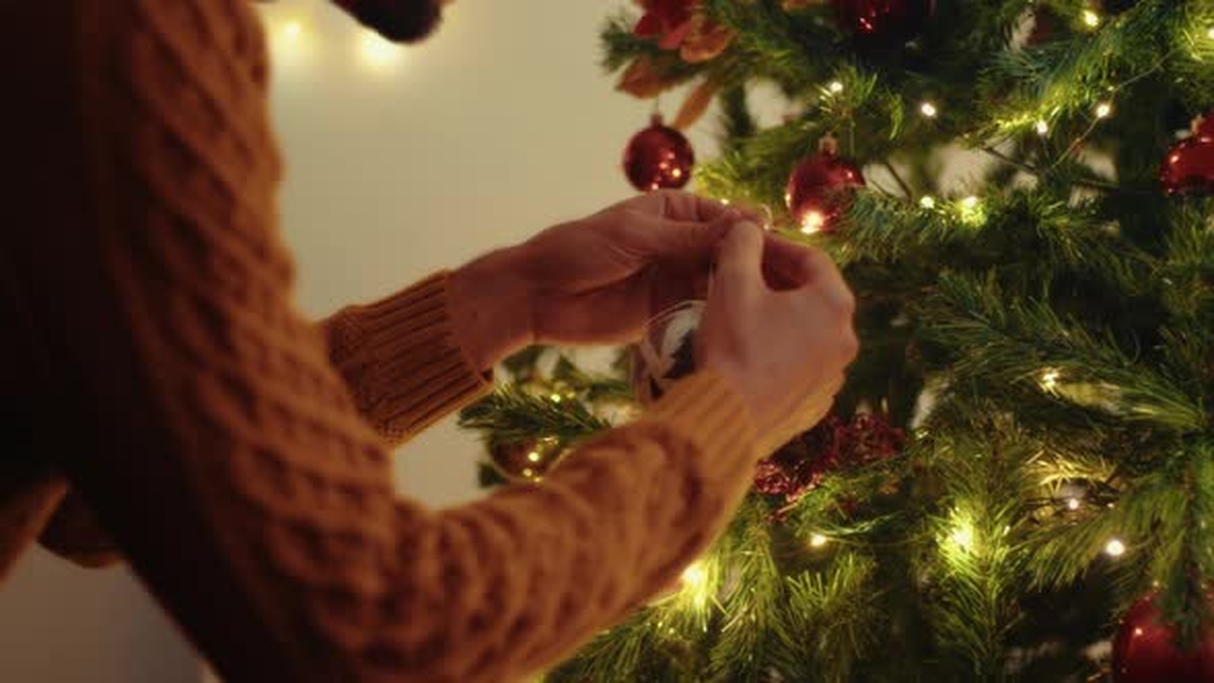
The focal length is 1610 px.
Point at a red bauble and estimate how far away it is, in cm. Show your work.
Position in the image: (822, 190)
Opposite edges: (803, 231), (832, 138)
Size in pixels = sqrt((832 - 803)**2 + (231 - 138)**2) = 97 px
Physical size ~ 6.3 cm
Depth = focal length * physical size / size in pixels = 1610 * 6.3 / 97 = 104.6 cm
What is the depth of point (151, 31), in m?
0.574
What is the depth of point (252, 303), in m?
0.583
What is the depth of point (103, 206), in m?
0.569
